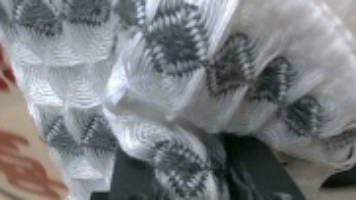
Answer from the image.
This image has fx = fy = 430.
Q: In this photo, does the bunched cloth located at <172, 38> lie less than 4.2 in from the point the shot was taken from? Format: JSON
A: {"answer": true}
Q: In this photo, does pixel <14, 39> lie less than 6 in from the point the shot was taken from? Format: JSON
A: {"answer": true}
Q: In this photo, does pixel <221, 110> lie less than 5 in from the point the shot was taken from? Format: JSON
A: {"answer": true}
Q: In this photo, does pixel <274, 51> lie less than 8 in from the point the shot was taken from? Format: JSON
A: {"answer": true}
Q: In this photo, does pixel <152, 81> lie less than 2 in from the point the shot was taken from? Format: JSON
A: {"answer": false}
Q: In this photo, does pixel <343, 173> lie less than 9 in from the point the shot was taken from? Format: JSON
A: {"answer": true}
